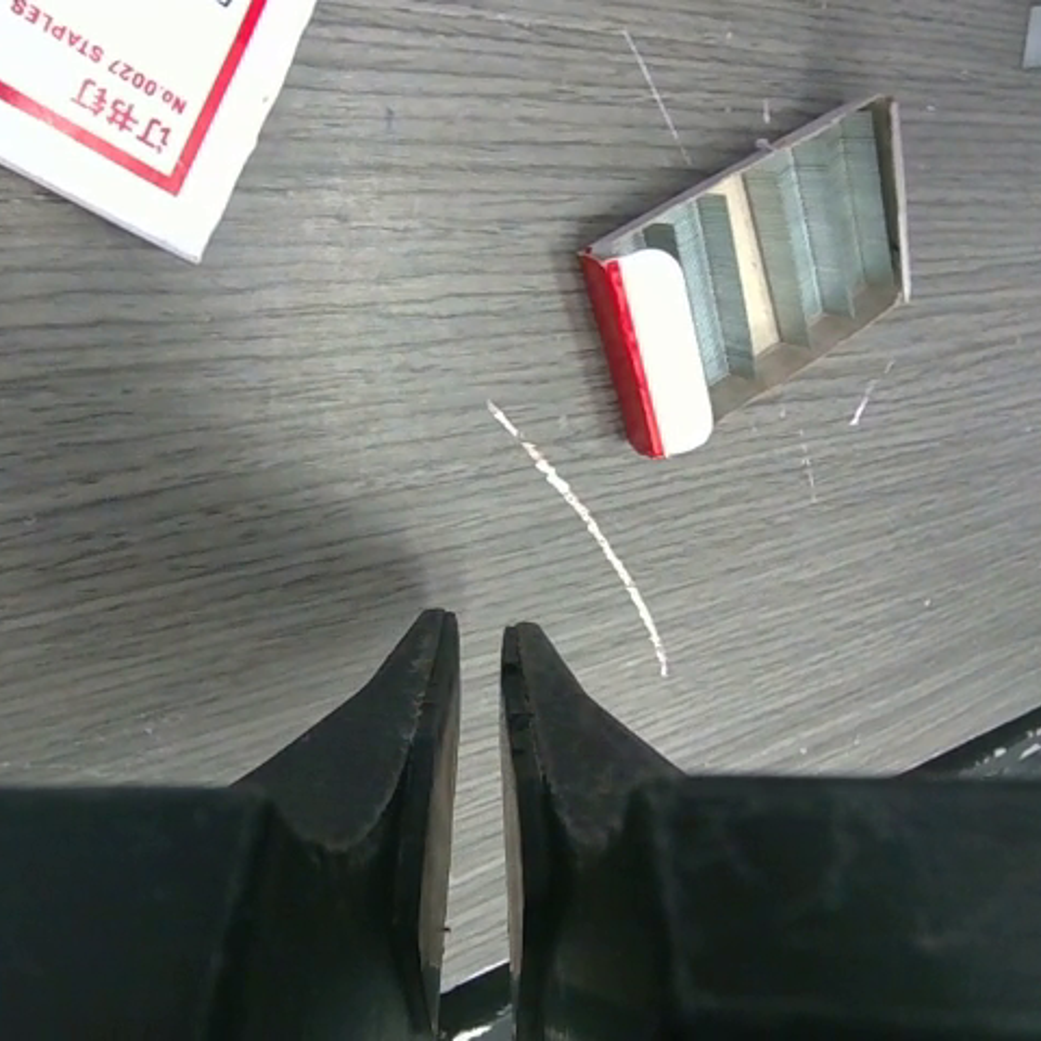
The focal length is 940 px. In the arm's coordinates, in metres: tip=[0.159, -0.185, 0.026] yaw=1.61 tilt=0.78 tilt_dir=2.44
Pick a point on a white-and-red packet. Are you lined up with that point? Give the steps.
White-and-red packet: at (107, 92)
Spot straight below the gripper: (423, 605)
Gap right in the image ≈ -0.046 m
Gap up in the image ≈ 0.077 m
Image right, in the arm's axes = (cos(yaw), sin(yaw)) = (cos(1.61), sin(1.61)) = (-0.039, 0.999)
Image up, in the arm's axes = (-sin(yaw), cos(yaw)) = (-0.999, -0.039)
Move = gap right × image right + gap up × image up = -0.046 × (-0.039, 0.999) + 0.077 × (-0.999, -0.039) = (-0.075, -0.049) m
New position = tip + move = (0.159, -0.185) + (-0.075, -0.049) = (0.084, -0.234) m
Length of the move = √((-0.075)² + (-0.049)²) = 0.090 m
Lined up (within 0.02 m)? 0.090 ≥ 0.02, so no
